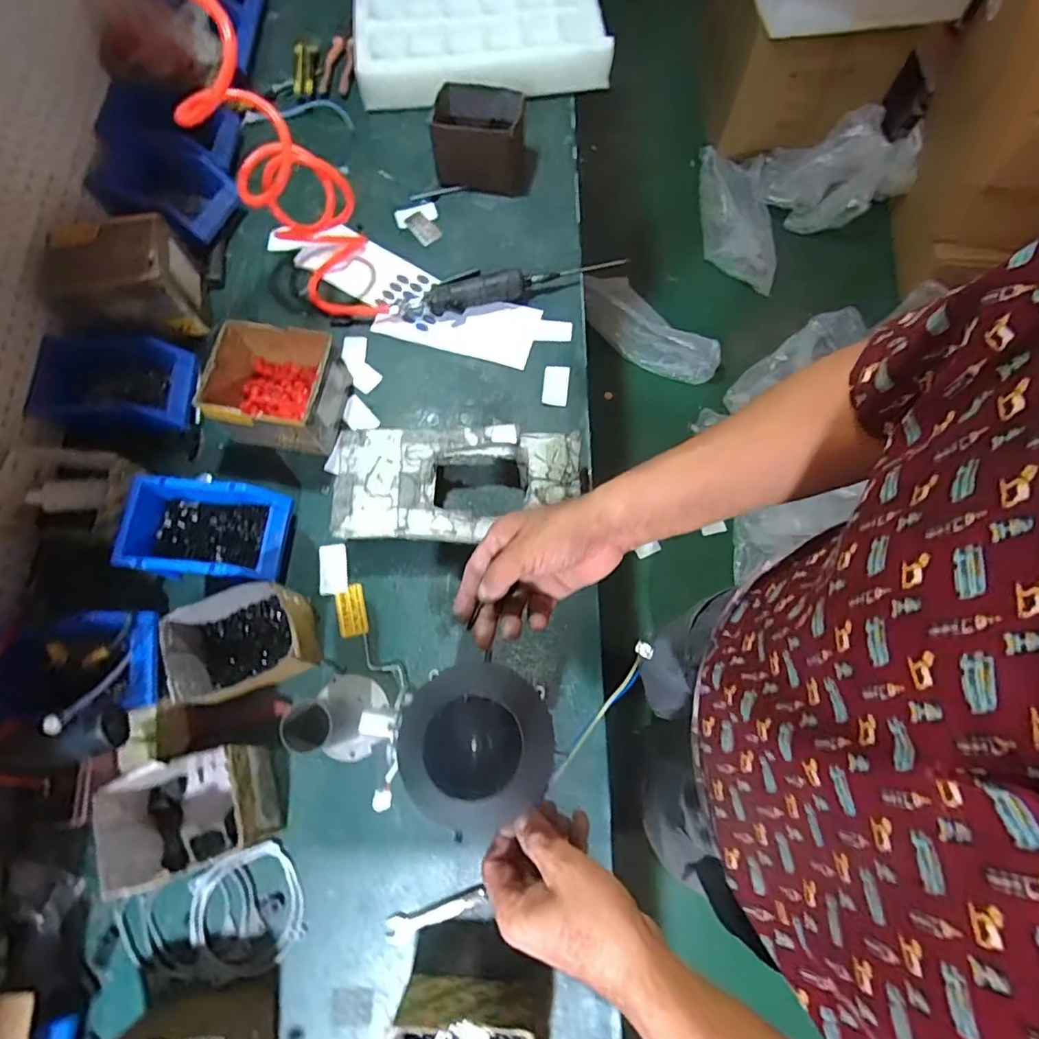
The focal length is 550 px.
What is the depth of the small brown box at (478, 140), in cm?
88.6
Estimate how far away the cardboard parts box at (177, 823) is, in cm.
60.6
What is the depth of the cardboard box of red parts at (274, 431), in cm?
74.5
